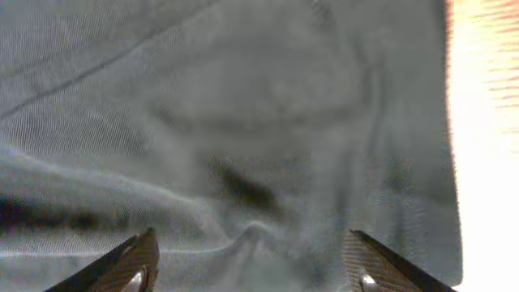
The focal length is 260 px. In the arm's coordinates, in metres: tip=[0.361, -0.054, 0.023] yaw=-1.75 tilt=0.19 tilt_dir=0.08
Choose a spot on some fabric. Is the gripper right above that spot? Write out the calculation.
Fabric: at (228, 122)
Where the gripper would land: (260, 200)
Error right in the image ≈ -0.014 m
Error up in the image ≈ 0.038 m
Image right, in the arm's axes = (cos(yaw), sin(yaw)) = (cos(-1.75), sin(-1.75)) = (-0.178, -0.984)
Image up, in the arm's axes = (-sin(yaw), cos(yaw)) = (0.984, -0.178)
Move = error right × image right + error up × image up = -0.014 × (-0.178, -0.984) + 0.038 × (0.984, -0.178) = (0.040, 0.007) m
Target = tip + move = (0.361, -0.054) + (0.040, 0.007) = (0.401, -0.047) m
Distance to move = √(0.040² + 0.007²) = 0.041 m
Lined up (within 0.02 m)? 0.041 ≥ 0.02, so no
